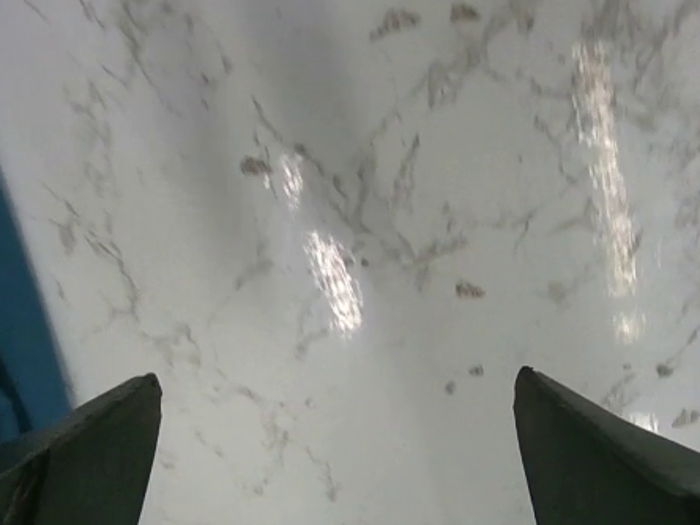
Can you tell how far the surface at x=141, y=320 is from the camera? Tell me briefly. Around 22.8 centimetres.
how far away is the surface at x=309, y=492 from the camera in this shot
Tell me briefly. Around 25.6 centimetres.
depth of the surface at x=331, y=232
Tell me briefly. Around 21.4 centimetres.
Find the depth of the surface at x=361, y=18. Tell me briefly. The camera is 19.0 centimetres from the surface at x=361, y=18.
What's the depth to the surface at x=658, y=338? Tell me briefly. The surface at x=658, y=338 sits about 22.6 centimetres away.
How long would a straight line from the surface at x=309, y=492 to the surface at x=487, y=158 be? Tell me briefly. Looks like 15.4 centimetres.
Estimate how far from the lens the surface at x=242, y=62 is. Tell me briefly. I'd estimate 19.5 centimetres.
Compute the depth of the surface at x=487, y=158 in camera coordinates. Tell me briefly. Approximately 20.4 centimetres.
